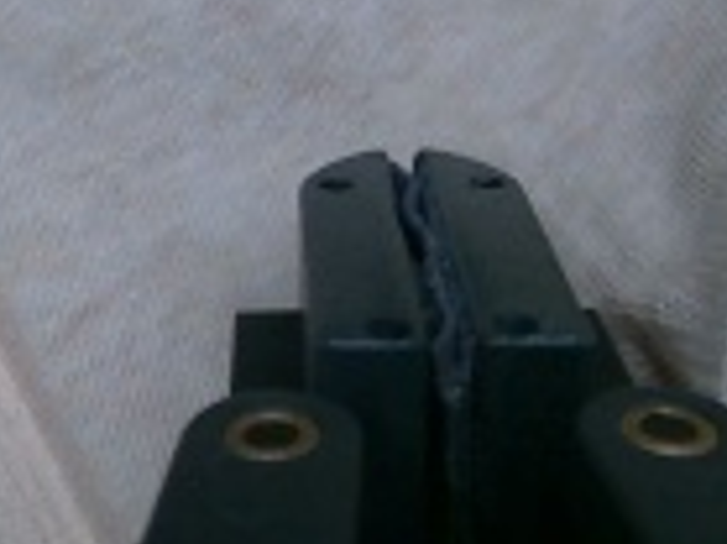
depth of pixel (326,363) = 0.069 metres
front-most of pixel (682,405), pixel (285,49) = pixel (682,405)
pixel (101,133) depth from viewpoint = 0.122 metres
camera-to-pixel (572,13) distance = 0.110 metres
